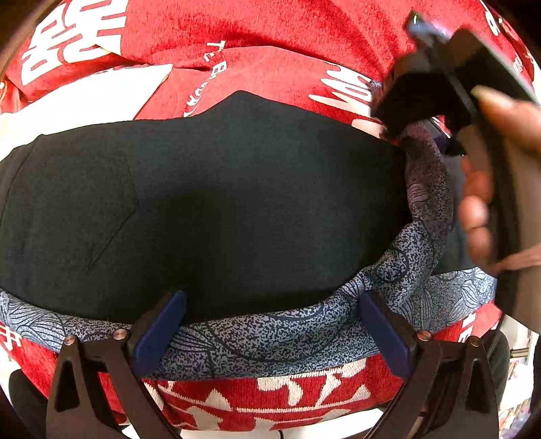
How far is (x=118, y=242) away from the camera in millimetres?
113

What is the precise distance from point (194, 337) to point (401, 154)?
0.225m

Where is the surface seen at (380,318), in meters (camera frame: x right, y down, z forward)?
(0.052, 0.042, 0.083)

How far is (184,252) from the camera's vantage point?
121mm

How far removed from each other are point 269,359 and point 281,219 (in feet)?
0.289

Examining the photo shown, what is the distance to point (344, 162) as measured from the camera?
155 millimetres

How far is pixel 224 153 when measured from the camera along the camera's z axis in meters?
0.143

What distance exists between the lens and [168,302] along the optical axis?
0.295ft

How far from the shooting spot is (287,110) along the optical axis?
15.6 centimetres

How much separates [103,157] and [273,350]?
195 millimetres

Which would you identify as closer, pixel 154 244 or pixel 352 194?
pixel 154 244

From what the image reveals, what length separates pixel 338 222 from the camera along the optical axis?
14.2 centimetres

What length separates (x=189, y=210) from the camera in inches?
5.07

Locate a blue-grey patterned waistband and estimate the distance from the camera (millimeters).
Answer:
[270, 337], 104 millimeters

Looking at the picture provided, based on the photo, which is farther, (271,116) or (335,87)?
(335,87)

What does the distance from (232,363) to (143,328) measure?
55 mm

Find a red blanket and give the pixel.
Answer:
[270, 30]

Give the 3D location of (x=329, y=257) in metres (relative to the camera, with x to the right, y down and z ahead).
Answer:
(0.038, 0.018, 0.134)

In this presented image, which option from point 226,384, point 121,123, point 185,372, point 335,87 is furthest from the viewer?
point 335,87
